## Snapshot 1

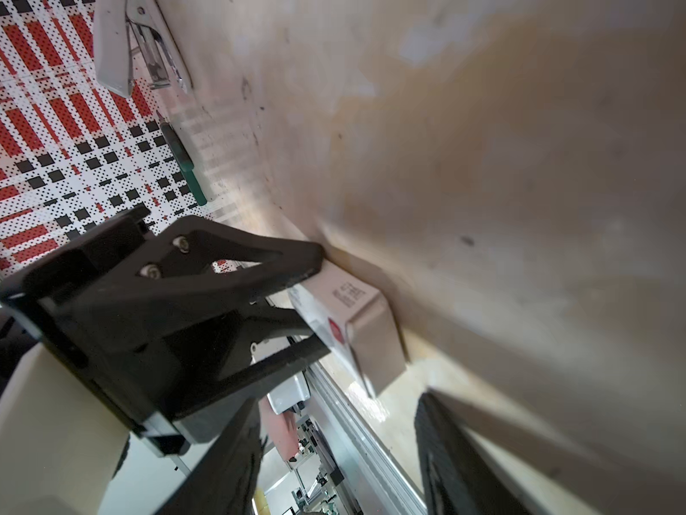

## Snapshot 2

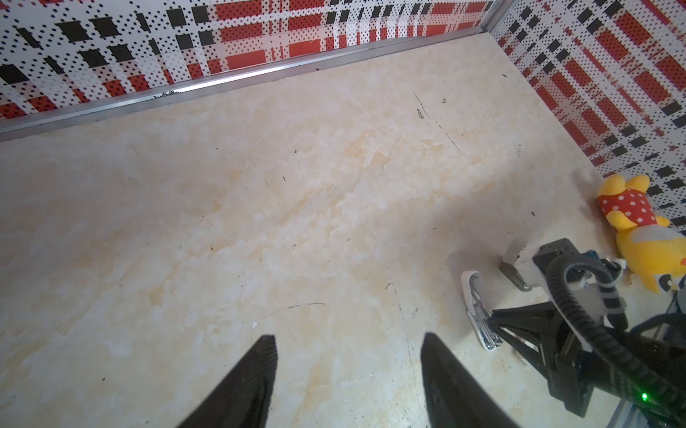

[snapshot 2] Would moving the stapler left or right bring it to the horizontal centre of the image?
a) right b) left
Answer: b)
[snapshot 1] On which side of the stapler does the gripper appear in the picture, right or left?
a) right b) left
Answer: a)
